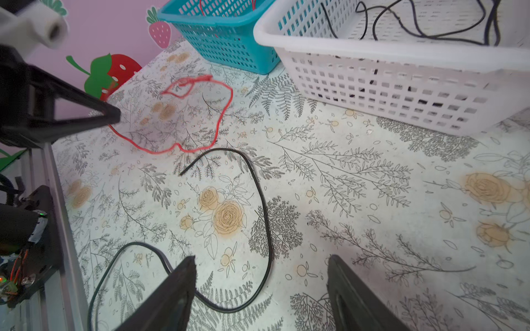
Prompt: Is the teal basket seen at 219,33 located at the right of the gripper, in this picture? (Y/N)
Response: N.

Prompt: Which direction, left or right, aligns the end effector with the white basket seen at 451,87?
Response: The answer is right.

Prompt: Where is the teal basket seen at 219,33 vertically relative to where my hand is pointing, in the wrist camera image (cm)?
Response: 12.3 centimeters up relative to the gripper axis.

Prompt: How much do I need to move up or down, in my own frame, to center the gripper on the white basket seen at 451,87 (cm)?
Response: The white basket seen at 451,87 is 7.1 centimeters up.

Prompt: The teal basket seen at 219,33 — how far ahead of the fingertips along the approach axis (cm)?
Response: Roughly 28.2 centimeters.

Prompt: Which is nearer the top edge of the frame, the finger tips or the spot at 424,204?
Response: The spot at 424,204 is closer to the top edge than the finger tips.

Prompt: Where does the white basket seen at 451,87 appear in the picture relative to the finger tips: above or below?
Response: The white basket seen at 451,87 appears above the finger tips in the picture.

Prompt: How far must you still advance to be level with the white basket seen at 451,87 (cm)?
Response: About 8.3 centimeters along the axis.

